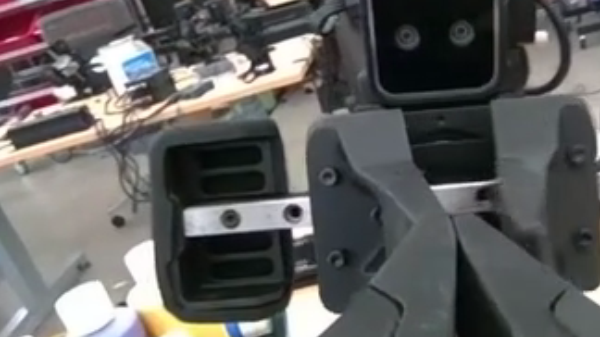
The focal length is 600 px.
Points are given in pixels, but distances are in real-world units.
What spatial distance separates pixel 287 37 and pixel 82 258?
67.84 inches

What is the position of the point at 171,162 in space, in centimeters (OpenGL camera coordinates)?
(-3.9, 0.2, -19.8)

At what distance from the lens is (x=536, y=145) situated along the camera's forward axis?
0.156m

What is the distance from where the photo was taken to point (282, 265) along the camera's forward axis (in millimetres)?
203

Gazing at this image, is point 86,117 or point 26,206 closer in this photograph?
point 86,117

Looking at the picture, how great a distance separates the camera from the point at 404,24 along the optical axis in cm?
19.9

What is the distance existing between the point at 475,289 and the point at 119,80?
233.7cm

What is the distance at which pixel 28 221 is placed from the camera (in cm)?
400.2

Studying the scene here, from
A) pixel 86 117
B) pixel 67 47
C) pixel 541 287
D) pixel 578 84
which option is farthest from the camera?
pixel 578 84

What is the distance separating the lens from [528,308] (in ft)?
0.217

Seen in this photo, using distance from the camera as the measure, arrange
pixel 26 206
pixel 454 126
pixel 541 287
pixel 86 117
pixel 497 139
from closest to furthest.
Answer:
pixel 541 287
pixel 497 139
pixel 454 126
pixel 86 117
pixel 26 206

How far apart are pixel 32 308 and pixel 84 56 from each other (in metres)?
1.118

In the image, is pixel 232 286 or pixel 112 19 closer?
pixel 232 286

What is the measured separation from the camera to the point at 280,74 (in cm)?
192.1

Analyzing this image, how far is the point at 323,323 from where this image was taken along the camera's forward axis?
0.558 metres

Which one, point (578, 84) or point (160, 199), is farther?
point (578, 84)

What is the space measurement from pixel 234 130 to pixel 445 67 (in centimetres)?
7.5

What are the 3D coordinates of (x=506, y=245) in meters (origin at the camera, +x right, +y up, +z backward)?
(0.031, -0.011, -0.086)

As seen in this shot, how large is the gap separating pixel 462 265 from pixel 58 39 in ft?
10.104

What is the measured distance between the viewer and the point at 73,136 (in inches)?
81.42

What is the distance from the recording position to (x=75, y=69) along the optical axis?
253.5cm

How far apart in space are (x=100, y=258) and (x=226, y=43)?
1572 mm

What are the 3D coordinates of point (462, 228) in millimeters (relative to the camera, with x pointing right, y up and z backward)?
(26, -10, -95)
